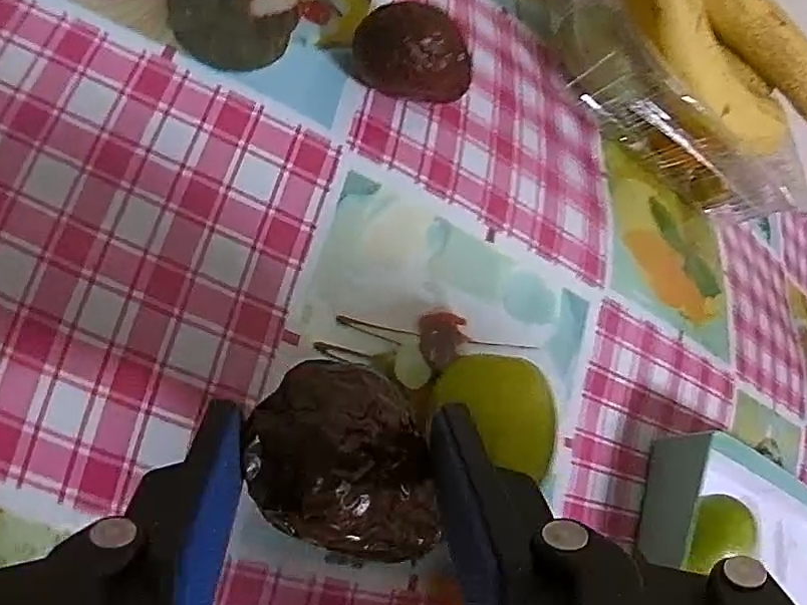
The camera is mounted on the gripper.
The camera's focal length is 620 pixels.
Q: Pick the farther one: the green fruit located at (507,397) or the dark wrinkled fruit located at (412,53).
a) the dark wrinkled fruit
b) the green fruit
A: a)
